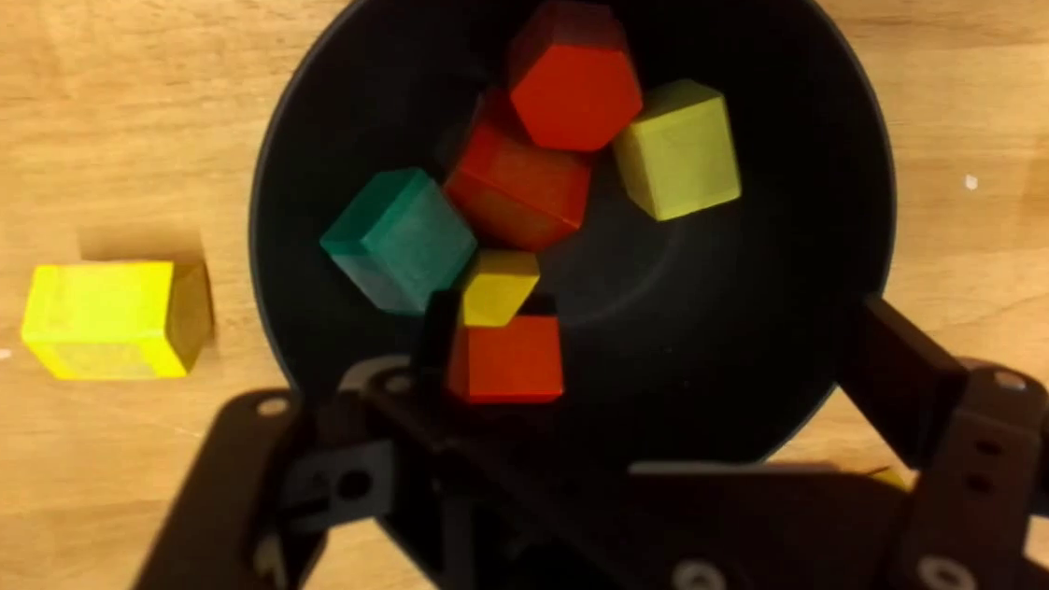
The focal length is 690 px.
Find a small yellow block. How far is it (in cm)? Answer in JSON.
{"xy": [116, 316], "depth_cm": 20.7}
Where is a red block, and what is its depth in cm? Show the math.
Pixel: (573, 77)
Opposite edges: (550, 1), (591, 150)
Span in pixels = √((591 - 550)² + (150 - 1)²) = 155 px
Real span ≈ 4.3 cm
Distance from the camera = focal length × real span / span in pixels = 690 × 4.3 / 155 = 19.1 cm
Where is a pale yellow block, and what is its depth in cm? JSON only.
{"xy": [673, 149], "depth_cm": 19.7}
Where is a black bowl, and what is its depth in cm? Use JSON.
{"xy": [705, 294], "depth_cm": 23.4}
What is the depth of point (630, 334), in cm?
24.2
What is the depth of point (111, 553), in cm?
27.5
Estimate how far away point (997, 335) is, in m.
0.28
